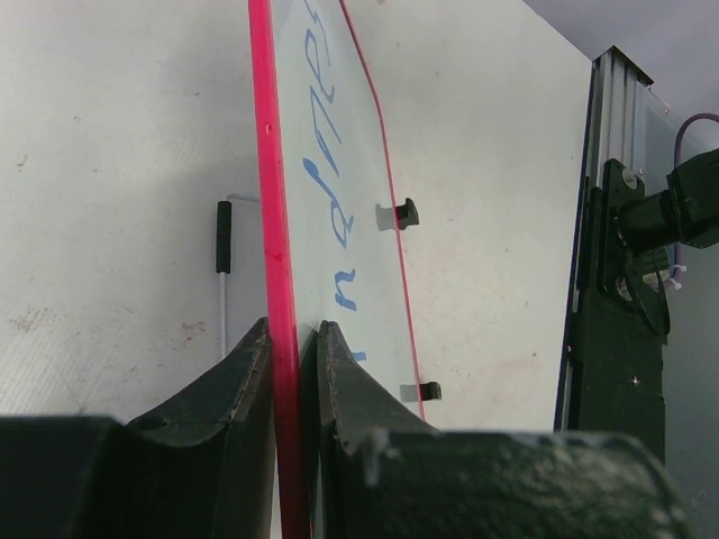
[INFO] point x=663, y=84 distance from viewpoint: 78.8 cm
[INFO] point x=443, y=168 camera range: 49.6 cm
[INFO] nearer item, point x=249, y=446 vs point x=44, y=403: point x=249, y=446
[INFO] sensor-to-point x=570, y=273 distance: 56.0 cm
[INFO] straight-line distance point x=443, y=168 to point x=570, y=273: 19.3 cm
